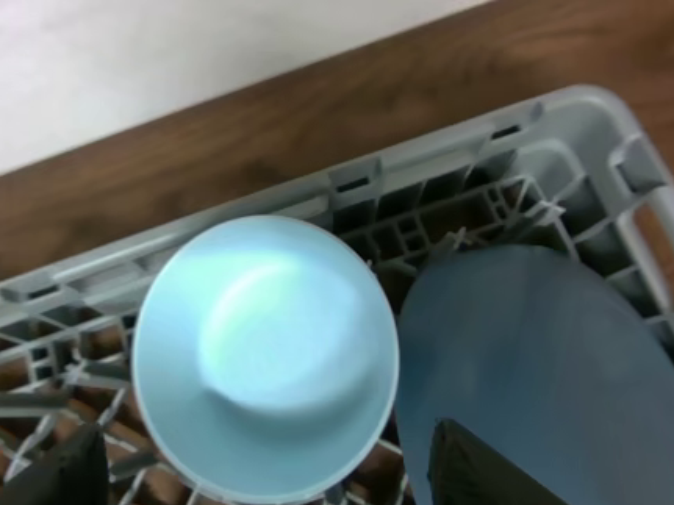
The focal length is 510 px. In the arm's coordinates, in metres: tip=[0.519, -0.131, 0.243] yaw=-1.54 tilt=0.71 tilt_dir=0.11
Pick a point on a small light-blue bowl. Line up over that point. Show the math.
Small light-blue bowl: pixel (266, 352)
Where the gripper would land: (297, 441)
Gap right in the picture ≈ -0.016 m
Gap up in the picture ≈ 0.044 m
Picture right, in the arm's axes = (cos(yaw), sin(yaw)) = (cos(-1.54), sin(-1.54)) = (0.031, -1.000)
Picture up, in the arm's axes = (-sin(yaw), cos(yaw)) = (1.000, 0.031)
Move = gap right × picture right + gap up × picture up = -0.016 × (0.031, -1.000) + 0.044 × (1.000, 0.031) = (0.044, 0.017) m
New position = tip + move = (0.519, -0.131) + (0.044, 0.017) = (0.563, -0.114) m
Length of the move = √(0.044² + 0.017²) = 0.047 m
Already lined up (within 0.02 m)? 0.047 ≥ 0.02, so no
